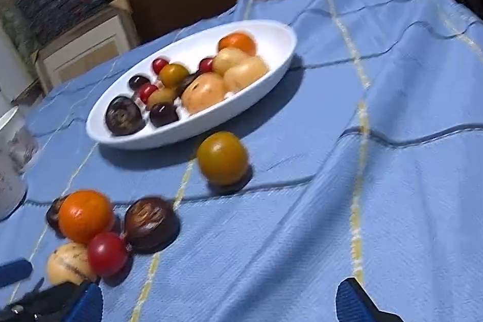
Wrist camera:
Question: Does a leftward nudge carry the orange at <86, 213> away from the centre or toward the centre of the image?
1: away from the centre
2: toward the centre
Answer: 1

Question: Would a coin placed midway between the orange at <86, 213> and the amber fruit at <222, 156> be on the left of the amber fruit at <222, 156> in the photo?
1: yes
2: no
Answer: 1

